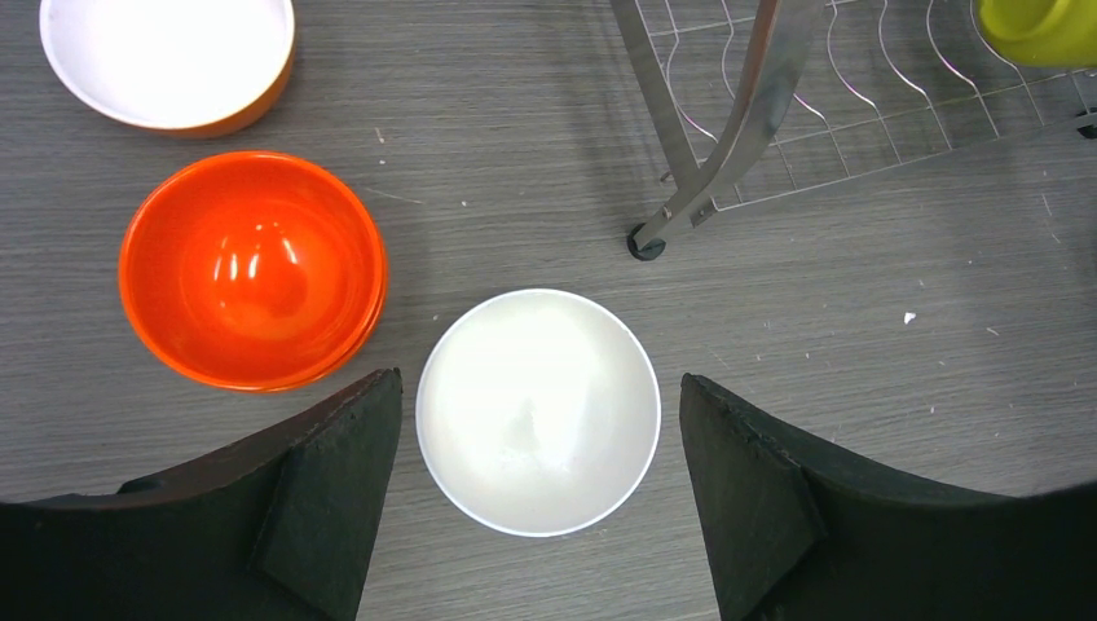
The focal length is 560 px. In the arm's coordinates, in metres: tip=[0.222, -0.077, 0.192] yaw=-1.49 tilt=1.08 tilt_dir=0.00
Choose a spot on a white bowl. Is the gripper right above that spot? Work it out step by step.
White bowl: pixel (538, 388)
Spot straight below the gripper: (497, 405)
Error right in the image ≈ 0.023 m
Error up in the image ≈ 0.009 m
Image right, in the arm's axes = (cos(yaw), sin(yaw)) = (cos(-1.49), sin(-1.49)) = (0.081, -0.997)
Image up, in the arm's axes = (-sin(yaw), cos(yaw)) = (0.997, 0.081)
Move = error right × image right + error up × image up = 0.023 × (0.081, -0.997) + 0.009 × (0.997, 0.081) = (0.011, -0.022) m
Target = tip + move = (0.222, -0.077) + (0.011, -0.022) = (0.233, -0.099) m
Length of the move = √(0.011² + (-0.022)²) = 0.025 m
Lined up (within 0.02 m)? 0.025 ≥ 0.02, so no
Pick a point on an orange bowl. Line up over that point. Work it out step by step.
Orange bowl: pixel (252, 264)
Spot straight below the gripper: (497, 405)
Error right in the image ≈ -0.125 m
Error up in the image ≈ 0.067 m
Image right, in the arm's axes = (cos(yaw), sin(yaw)) = (cos(-1.49), sin(-1.49)) = (0.081, -0.997)
Image up, in the arm's axes = (-sin(yaw), cos(yaw)) = (0.997, 0.081)
Move = error right × image right + error up × image up = -0.125 × (0.081, -0.997) + 0.067 × (0.997, 0.081) = (0.057, 0.130) m
Target = tip + move = (0.222, -0.077) + (0.057, 0.130) = (0.279, 0.053) m
Length of the move = √(0.057² + 0.130²) = 0.142 m
Lined up to begin with (within 0.02 m)? 0.142 ≥ 0.02, so no
